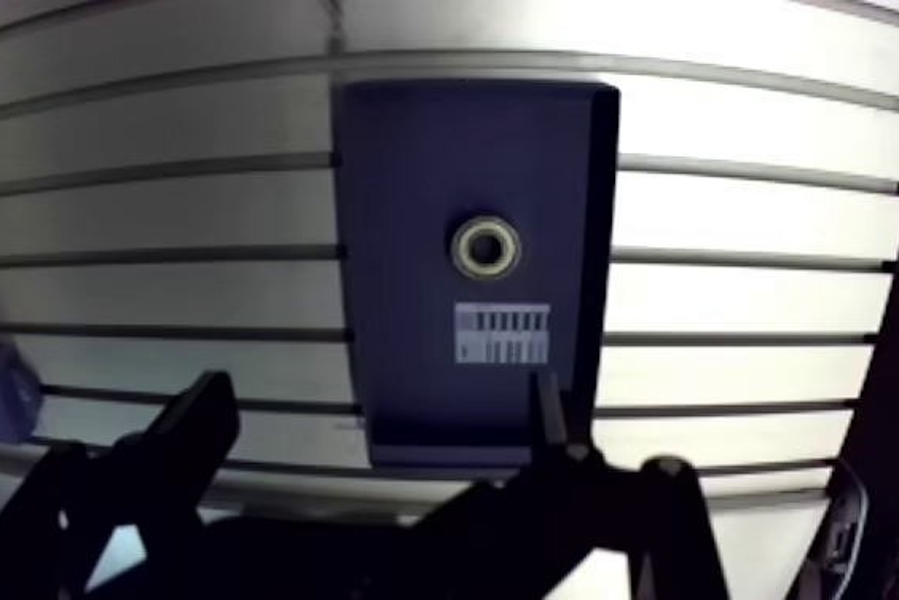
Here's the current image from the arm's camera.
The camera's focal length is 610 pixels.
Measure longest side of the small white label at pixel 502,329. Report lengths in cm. Best guess, 4.9cm.
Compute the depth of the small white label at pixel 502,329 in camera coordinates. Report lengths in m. 0.330m.
